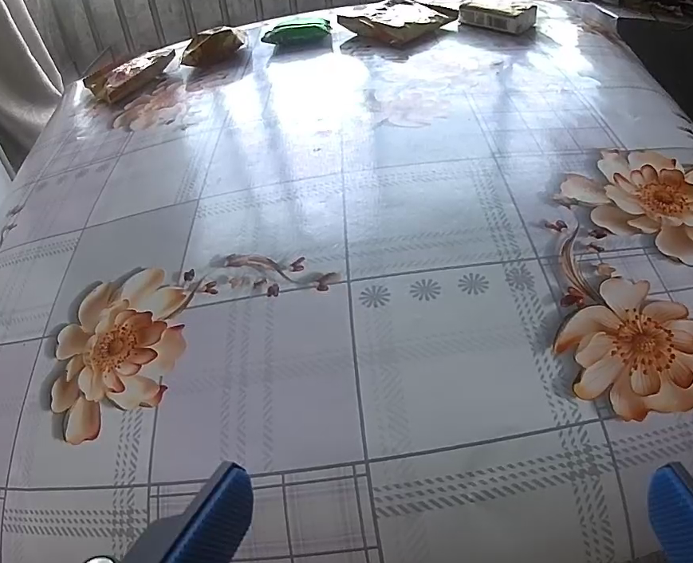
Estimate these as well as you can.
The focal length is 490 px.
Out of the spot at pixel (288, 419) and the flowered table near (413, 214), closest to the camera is the spot at pixel (288, 419).
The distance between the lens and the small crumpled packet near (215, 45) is 0.50 m.
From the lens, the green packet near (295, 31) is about 0.49 m away.
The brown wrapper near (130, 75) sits 0.51 m from the camera.
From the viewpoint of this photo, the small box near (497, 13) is 0.46 m away.
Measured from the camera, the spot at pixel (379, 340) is 0.23 m away.
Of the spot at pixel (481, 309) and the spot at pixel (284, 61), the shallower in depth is the spot at pixel (481, 309).
